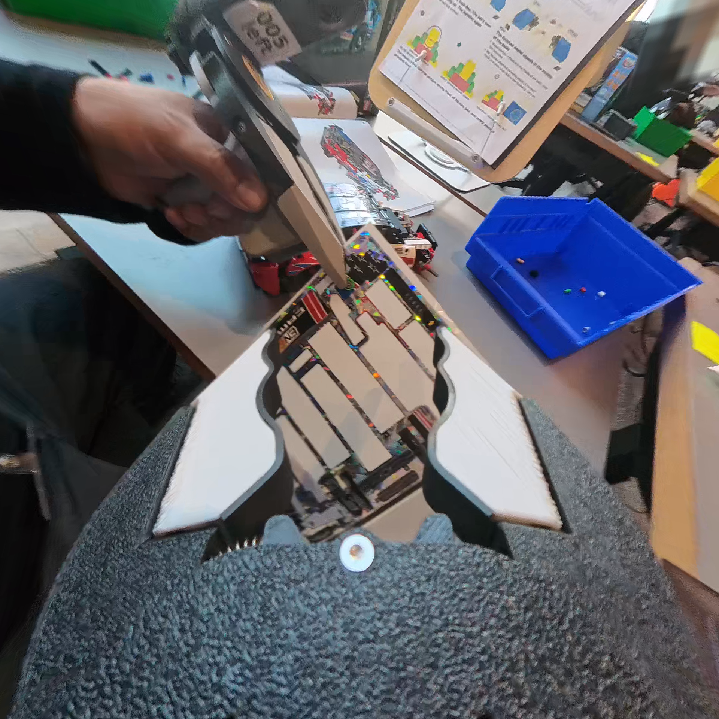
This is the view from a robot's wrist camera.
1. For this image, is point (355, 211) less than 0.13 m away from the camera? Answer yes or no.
no
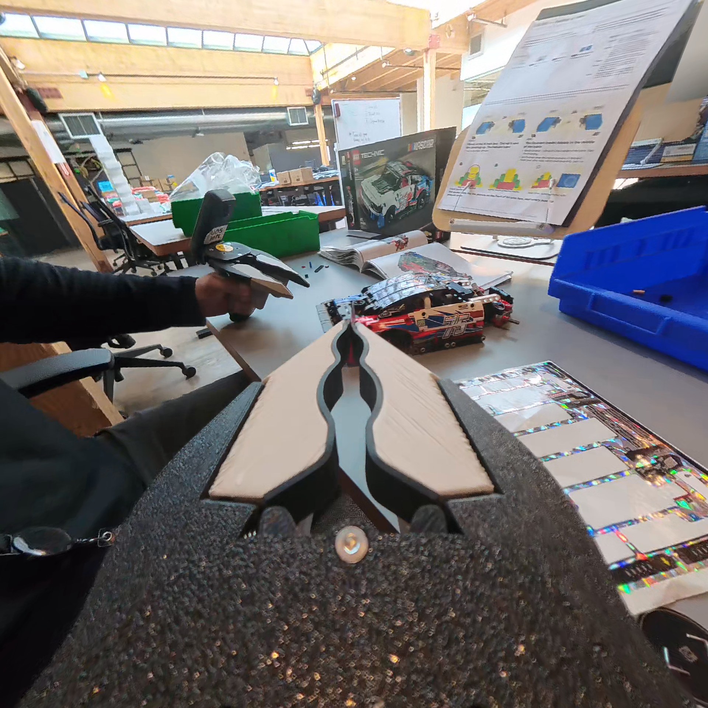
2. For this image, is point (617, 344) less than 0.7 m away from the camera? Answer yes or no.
yes
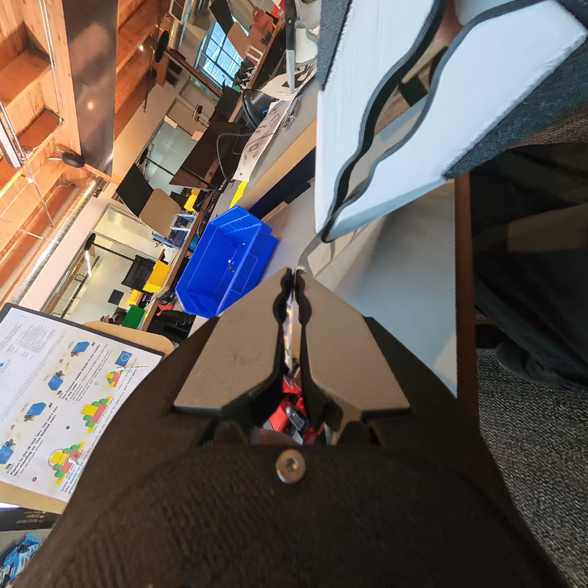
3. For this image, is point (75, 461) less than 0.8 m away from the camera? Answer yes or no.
yes
